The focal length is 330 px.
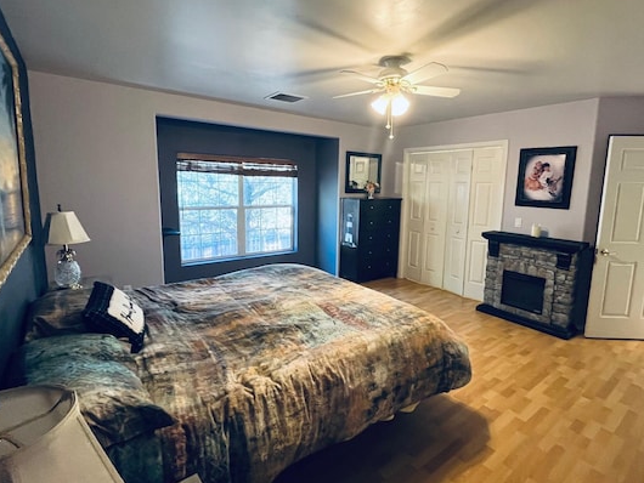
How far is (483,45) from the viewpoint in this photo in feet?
6.81

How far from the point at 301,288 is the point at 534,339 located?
8.14ft

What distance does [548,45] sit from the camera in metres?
2.00

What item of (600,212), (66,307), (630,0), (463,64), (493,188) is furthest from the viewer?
(493,188)

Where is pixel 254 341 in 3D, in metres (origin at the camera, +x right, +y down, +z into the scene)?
(-0.38, 0.57, 1.96)

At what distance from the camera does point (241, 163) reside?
4.87 m

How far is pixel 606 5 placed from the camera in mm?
1530

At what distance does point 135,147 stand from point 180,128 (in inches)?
37.8

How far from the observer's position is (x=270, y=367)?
1.71 meters

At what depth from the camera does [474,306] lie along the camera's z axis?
4.25m

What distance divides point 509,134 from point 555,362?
259cm

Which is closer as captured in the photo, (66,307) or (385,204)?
(66,307)

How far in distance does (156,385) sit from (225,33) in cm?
201

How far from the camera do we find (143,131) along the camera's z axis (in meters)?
3.55

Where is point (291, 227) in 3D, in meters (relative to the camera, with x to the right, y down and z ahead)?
(-0.49, -0.24, 5.61)

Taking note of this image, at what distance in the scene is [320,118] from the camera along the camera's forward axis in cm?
471

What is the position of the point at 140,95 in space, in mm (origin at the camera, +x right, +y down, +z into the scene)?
(-1834, -1496, 3491)

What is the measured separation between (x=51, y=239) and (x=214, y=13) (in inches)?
79.9

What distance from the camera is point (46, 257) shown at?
332 centimetres

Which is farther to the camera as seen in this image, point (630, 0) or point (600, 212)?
point (600, 212)

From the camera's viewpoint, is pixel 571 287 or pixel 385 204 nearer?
pixel 571 287

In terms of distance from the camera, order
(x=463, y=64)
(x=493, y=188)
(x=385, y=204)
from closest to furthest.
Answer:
(x=463, y=64) < (x=493, y=188) < (x=385, y=204)

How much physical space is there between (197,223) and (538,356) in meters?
4.33
